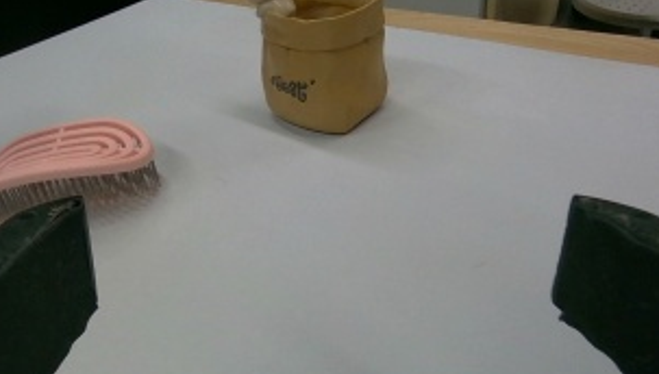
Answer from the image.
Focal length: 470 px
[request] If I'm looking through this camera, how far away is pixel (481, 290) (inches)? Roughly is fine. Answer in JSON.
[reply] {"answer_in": 8}
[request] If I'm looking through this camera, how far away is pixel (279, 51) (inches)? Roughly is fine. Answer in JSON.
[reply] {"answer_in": 11}
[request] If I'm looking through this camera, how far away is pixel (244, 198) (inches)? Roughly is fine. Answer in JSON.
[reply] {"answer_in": 10}
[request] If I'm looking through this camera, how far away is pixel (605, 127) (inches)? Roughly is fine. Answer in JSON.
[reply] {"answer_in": 11}
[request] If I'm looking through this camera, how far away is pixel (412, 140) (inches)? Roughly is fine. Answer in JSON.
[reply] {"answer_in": 12}
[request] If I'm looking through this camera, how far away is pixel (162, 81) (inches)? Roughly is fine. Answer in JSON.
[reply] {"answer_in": 16}
